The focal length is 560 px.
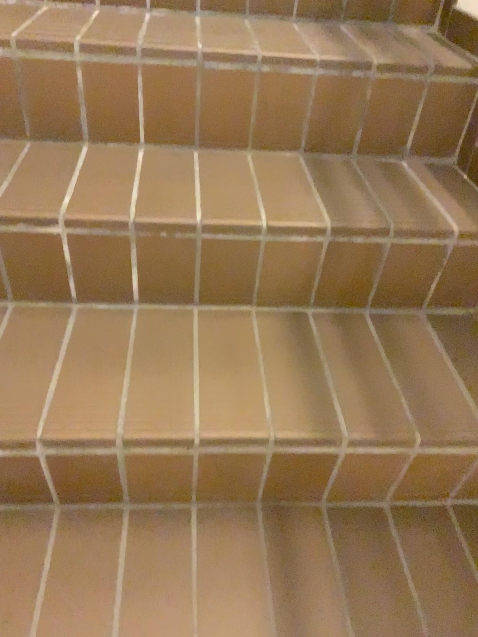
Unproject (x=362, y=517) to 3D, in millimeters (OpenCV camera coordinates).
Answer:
(196, 318, 906)

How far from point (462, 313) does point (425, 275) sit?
0.38 feet

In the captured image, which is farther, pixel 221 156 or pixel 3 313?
pixel 221 156

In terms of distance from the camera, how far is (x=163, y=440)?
0.77 m

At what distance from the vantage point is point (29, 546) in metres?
0.83

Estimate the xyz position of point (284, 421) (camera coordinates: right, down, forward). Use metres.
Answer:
(0.07, 0.15, 0.80)

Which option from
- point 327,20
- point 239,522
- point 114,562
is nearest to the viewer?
point 114,562

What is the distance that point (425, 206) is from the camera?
1.00 m

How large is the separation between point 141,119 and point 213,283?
0.35 meters

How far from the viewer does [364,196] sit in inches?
40.0

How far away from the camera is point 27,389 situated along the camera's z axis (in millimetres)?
817

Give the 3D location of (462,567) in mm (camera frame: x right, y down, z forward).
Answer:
(338, 377, 859)

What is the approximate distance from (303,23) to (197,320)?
0.74 m

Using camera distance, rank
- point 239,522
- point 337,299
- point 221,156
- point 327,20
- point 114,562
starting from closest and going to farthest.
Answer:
point 114,562, point 239,522, point 337,299, point 221,156, point 327,20

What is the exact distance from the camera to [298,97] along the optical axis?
1042mm

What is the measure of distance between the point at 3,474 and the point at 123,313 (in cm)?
32

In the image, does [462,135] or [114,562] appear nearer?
[114,562]

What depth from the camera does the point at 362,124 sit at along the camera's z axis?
3.58 ft

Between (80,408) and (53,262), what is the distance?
26cm

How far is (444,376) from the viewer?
0.92 meters

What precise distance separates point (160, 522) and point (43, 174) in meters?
0.61

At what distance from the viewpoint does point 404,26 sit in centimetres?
123

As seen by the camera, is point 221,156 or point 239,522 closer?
point 239,522
